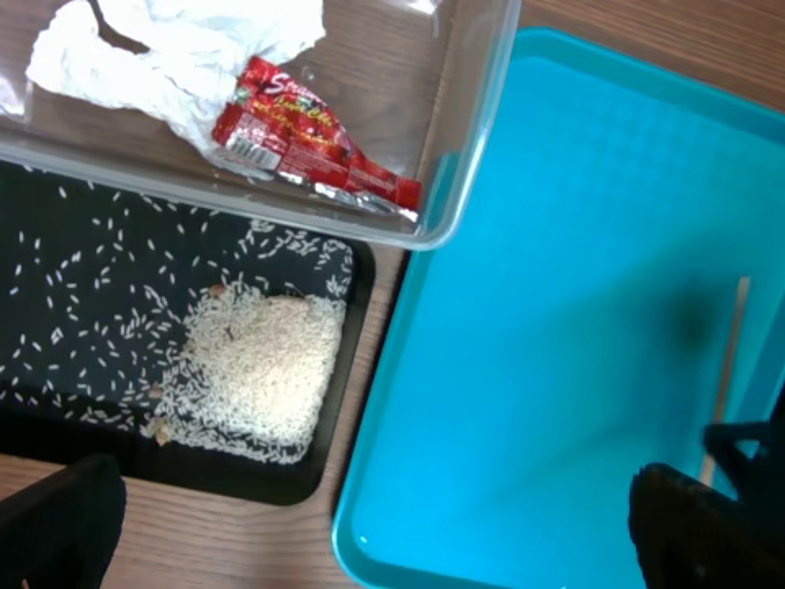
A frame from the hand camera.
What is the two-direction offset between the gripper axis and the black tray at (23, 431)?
Left by 0.240 meters / down by 0.166 meters
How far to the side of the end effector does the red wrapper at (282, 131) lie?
Left by 0.060 meters
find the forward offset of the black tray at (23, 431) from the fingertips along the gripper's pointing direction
0.208 meters
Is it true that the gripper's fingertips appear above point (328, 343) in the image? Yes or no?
No
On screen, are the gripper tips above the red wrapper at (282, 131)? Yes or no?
No
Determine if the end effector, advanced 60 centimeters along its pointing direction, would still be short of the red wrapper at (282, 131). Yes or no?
No
